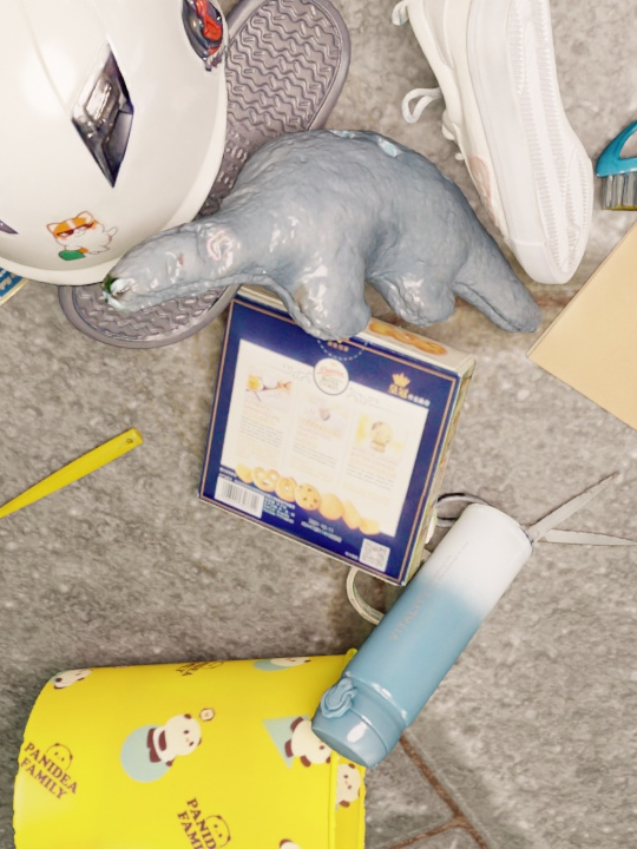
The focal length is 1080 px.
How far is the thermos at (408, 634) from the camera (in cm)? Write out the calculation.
Opposite edges: (510, 516), (335, 751)
True size parallel to the image plane ≈ 21.8 cm
Apparent size = √((510 − 335)² + (751 − 516)²) = 293 px
Depth = focal length × true size / apparent size = 1080 × 21.8 / 293 = 80.4 cm
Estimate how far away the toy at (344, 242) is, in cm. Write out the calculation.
Opposite edges: (105, 295), (533, 297)
True size parallel to the image plane ≈ 27.1 cm
Apparent size = √((533 − 105)² + (297 − 295)²) = 428 px
Depth = focal length × true size / apparent size = 1080 × 27.1 / 428 = 68.4 cm
